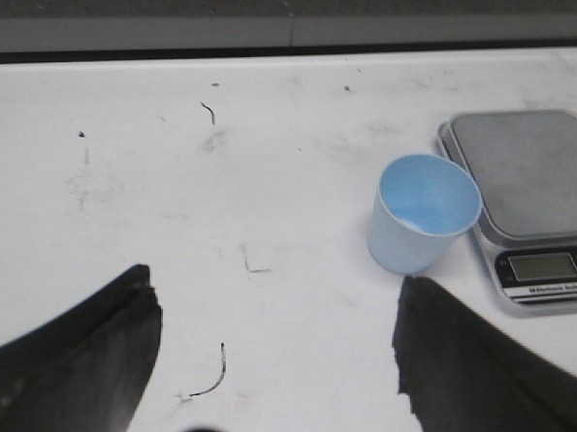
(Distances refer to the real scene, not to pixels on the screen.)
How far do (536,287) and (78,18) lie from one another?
49.9cm

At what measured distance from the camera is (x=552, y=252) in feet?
1.308

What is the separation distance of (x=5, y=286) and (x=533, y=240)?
16.57 inches

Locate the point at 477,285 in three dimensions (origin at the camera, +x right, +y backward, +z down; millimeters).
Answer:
(158, -402, 58)

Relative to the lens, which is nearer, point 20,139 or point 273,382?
point 273,382

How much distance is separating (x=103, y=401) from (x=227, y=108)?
0.439 metres

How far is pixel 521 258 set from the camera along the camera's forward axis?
39.4cm

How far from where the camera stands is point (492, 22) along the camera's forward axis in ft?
1.818

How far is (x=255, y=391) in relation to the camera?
344 millimetres

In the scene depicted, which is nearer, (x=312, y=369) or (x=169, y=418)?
(x=169, y=418)

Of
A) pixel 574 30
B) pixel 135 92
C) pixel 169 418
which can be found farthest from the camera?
pixel 574 30

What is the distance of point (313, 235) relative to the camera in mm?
419

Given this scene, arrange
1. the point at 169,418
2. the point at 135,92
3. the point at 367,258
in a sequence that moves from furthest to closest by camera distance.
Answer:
1. the point at 135,92
2. the point at 367,258
3. the point at 169,418

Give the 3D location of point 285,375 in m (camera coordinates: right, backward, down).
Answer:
(-0.002, -0.352, 0.115)

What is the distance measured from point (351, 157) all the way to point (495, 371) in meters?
0.404

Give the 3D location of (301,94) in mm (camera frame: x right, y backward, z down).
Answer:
(14, -518, -134)

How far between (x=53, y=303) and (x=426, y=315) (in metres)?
0.343

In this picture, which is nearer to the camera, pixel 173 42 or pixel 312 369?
pixel 312 369

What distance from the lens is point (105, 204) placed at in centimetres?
42.1

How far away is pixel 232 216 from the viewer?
0.424 metres

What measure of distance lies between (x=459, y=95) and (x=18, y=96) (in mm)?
471

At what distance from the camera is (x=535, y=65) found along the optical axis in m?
0.573

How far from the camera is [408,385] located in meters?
0.107
